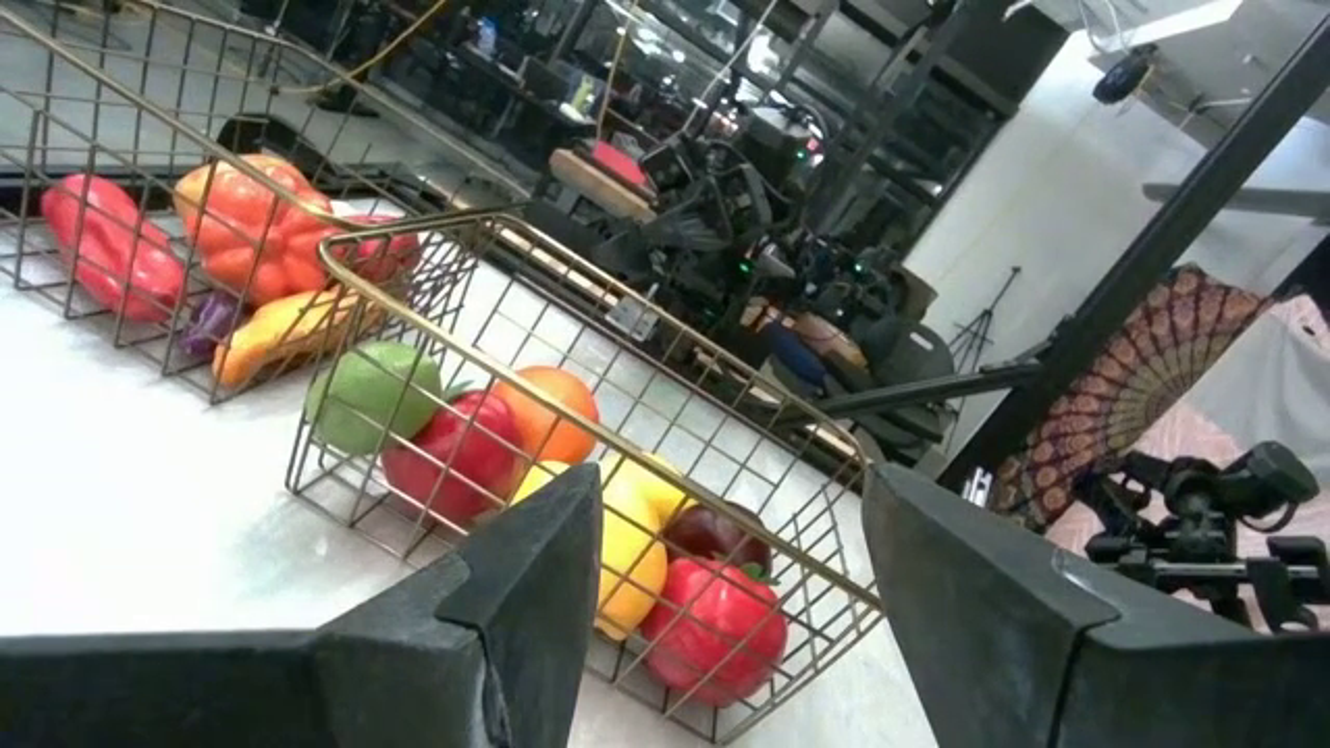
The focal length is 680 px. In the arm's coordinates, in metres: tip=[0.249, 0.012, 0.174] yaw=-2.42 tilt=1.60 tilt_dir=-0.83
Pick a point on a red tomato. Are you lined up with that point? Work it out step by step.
Red tomato: pixel (695, 636)
Going straight down, the gripper lands: below the image
Error right in the image ≈ 0.082 m
Error up in the image ≈ 0.154 m
Image right, in the arm's axes = (cos(yaw), sin(yaw)) = (cos(-2.42), sin(-2.42)) = (-0.751, -0.661)
Image up, in the arm's axes = (-sin(yaw), cos(yaw)) = (0.661, -0.751)
Move = error right × image right + error up × image up = 0.082 × (-0.751, -0.661) + 0.154 × (0.661, -0.751) = (0.040, -0.170) m
Goal = tip + move = (0.249, 0.012) + (0.040, -0.170) = (0.289, -0.158) m
Distance to move = √(0.040² + (-0.170)²) = 0.175 m
Lined up (within 0.02 m)? 0.175 ≥ 0.02, so no
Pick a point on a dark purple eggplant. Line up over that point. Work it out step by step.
Dark purple eggplant: pixel (215, 318)
Going straight down, the gripper lands: below the image
Error right in the image ≈ -0.192 m
Error up in the image ≈ 0.237 m
Image right, in the arm's axes = (cos(yaw), sin(yaw)) = (cos(-2.42), sin(-2.42)) = (-0.751, -0.661)
Image up, in the arm's axes = (-sin(yaw), cos(yaw)) = (0.661, -0.751)
Move = error right × image right + error up × image up = -0.192 × (-0.751, -0.661) + 0.237 × (0.661, -0.751) = (0.301, -0.051) m
Goal = tip + move = (0.249, 0.012) + (0.301, -0.051) = (0.550, -0.039) m
Distance to move = √(0.301² + (-0.051)²) = 0.305 m
Lined up before moving (within 0.02 m)? 0.305 ≥ 0.02, so no
